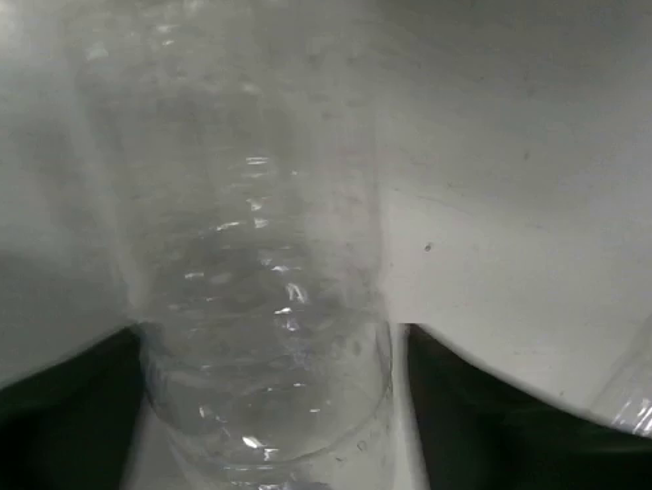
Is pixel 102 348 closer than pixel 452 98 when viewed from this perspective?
Yes

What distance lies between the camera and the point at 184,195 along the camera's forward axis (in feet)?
0.467

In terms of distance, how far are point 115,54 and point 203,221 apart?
1.88 inches

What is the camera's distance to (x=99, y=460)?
0.103 metres

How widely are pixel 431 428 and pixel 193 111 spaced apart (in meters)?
0.098

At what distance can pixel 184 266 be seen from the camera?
0.487 feet

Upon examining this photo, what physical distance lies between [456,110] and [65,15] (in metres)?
0.118

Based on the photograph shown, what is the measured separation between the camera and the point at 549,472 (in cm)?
6.2

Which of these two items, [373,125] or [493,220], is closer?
[373,125]

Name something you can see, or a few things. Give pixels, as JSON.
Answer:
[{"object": "clear bottle", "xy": [265, 350]}]

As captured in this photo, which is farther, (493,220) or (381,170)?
(493,220)

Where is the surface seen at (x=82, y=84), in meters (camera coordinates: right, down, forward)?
(-0.059, -0.039, 0.123)

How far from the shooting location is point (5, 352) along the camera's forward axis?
135mm

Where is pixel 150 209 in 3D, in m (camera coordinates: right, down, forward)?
(-0.048, -0.010, 0.139)

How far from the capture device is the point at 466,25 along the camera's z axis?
167mm

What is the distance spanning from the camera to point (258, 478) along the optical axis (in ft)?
0.616

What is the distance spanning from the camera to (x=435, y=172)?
0.592ft

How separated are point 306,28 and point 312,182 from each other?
0.042 m
